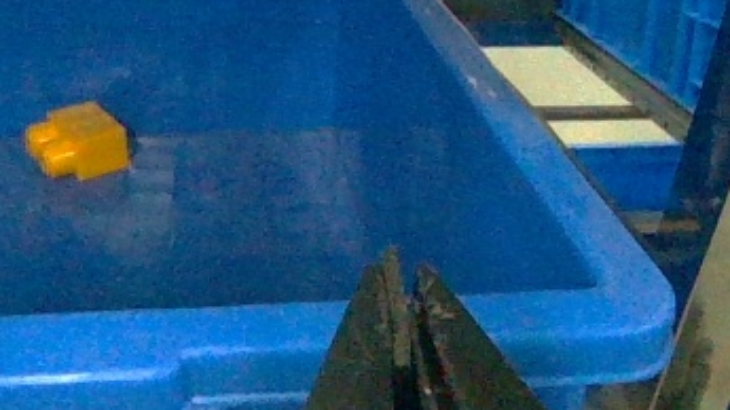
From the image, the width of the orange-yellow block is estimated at 6.6 cm.
